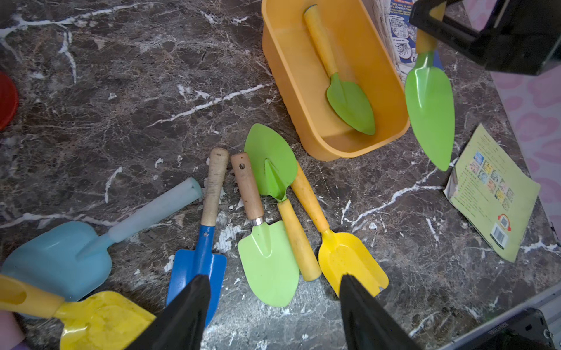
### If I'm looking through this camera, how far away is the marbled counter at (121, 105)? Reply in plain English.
Its depth is about 10.1 inches.

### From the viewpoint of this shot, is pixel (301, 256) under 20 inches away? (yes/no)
yes

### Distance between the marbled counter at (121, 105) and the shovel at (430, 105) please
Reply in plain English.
14.3 inches or so.

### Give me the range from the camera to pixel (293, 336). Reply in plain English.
Roughly 9.9 inches.

